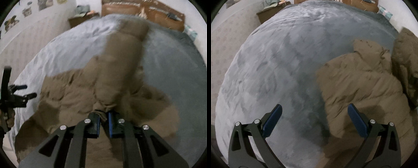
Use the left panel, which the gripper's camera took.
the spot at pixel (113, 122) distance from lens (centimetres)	8
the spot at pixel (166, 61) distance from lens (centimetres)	33
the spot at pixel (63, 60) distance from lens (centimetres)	38
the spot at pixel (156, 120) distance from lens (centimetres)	15
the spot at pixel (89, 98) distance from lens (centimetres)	19
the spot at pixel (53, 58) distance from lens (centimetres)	42
